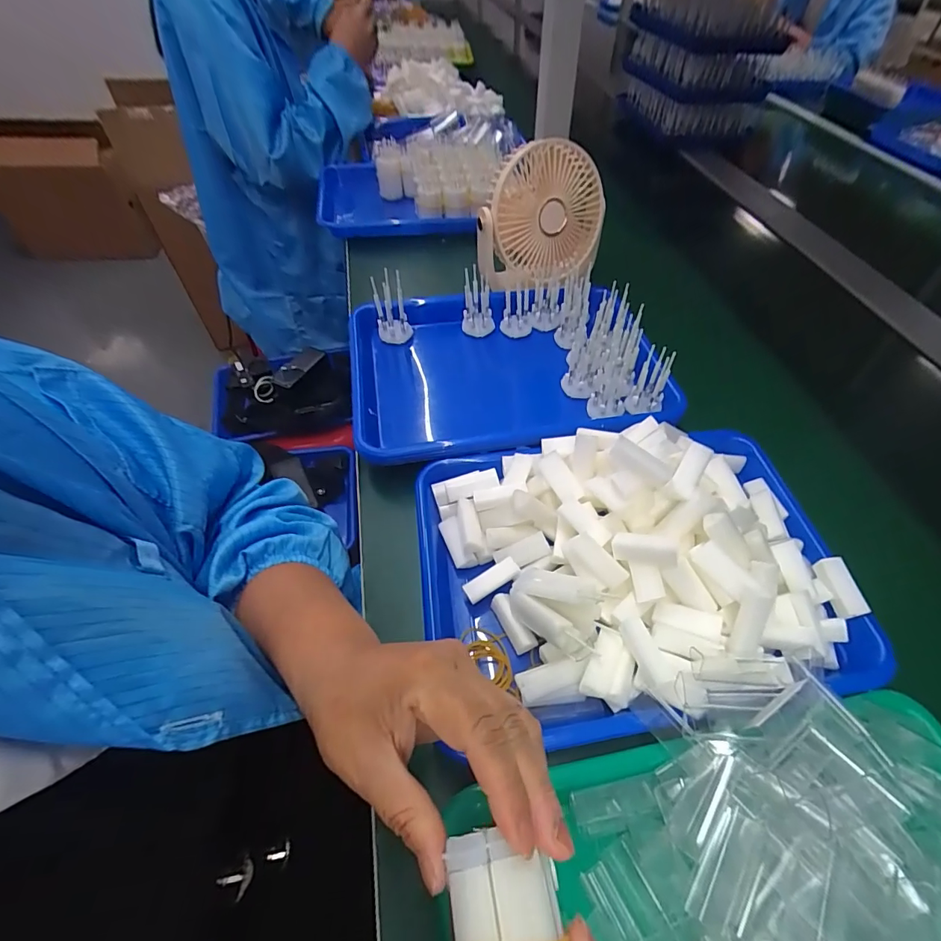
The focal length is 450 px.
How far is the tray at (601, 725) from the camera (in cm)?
35.0
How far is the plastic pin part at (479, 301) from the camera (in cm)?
54.5
